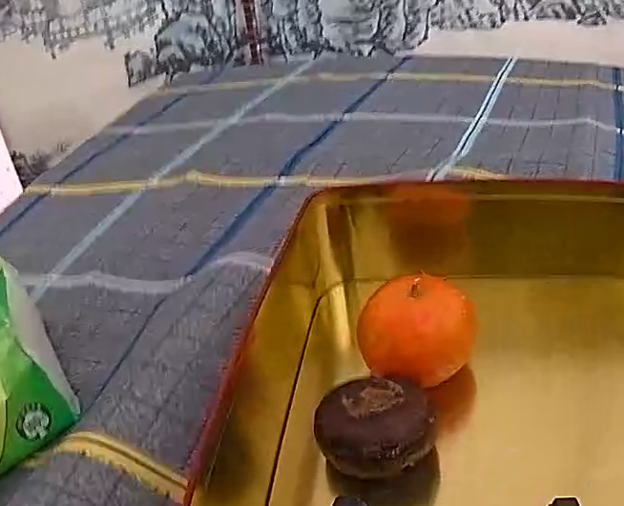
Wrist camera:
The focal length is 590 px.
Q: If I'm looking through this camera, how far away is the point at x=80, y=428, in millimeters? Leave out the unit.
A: 191
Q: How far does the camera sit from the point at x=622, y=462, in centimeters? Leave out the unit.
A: 15.9
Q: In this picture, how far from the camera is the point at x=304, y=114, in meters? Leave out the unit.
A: 0.465
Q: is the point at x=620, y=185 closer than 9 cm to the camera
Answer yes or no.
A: No.
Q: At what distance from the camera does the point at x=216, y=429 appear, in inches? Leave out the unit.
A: 5.5
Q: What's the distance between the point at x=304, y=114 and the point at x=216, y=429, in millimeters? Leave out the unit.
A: 360
